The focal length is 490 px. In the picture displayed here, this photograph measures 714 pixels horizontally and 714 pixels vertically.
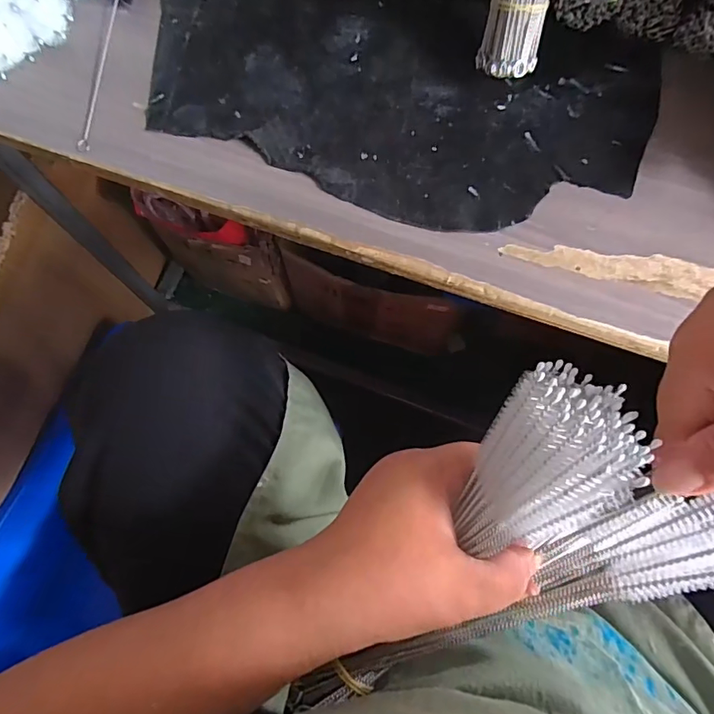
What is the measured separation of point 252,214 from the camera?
0.349 metres

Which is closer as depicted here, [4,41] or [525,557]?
[525,557]

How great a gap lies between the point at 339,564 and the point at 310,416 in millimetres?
147

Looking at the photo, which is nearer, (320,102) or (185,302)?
(320,102)

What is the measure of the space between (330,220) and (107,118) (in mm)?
197

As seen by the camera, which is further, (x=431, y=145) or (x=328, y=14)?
(x=328, y=14)

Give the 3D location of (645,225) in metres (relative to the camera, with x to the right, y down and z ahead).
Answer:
(0.198, -0.091, 0.342)

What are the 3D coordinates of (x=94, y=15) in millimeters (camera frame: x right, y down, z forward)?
(-216, -280, 389)

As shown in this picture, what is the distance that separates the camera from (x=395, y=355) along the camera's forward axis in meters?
0.979

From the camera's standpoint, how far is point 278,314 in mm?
1059

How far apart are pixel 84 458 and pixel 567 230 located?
1.123ft

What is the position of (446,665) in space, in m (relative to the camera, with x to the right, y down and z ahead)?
(0.052, 0.181, 0.295)

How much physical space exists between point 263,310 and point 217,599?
2.843 ft

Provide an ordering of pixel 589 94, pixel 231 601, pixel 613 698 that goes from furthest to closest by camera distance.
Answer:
pixel 589 94, pixel 613 698, pixel 231 601

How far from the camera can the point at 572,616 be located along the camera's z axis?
34.6 centimetres

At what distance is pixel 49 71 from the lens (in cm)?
38.2

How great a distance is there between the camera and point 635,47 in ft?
1.242

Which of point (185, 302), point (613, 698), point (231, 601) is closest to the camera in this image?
point (231, 601)

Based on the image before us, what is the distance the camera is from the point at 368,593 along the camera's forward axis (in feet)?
0.666

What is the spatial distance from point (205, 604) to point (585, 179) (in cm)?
35.4

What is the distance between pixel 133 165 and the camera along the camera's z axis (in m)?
0.360

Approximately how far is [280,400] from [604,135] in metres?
0.302

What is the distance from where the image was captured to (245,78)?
1.233 feet
